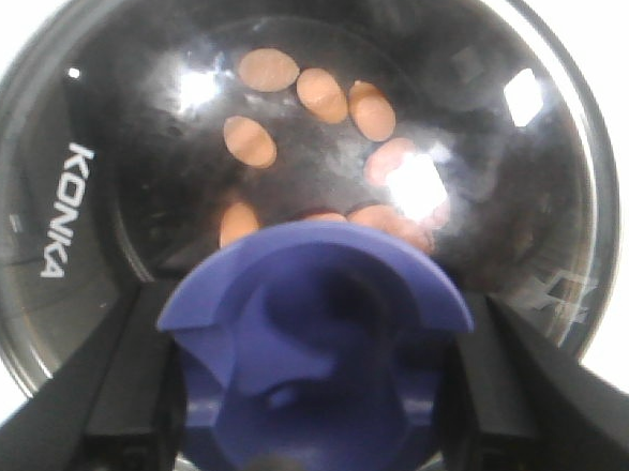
Of the spot at pixel (173, 405) and the spot at pixel (124, 85), is the latter farther from the camera? (yes/no)
yes
Give me the depth of the spot at pixel (354, 111). Use cm. Number only.
22.0
From the camera, how far is the spot at pixel (398, 386)? Use cm. Number only.
9.9
Guess how far the spot at pixel (462, 59) is from the lens. Use cm. Number only.
18.1
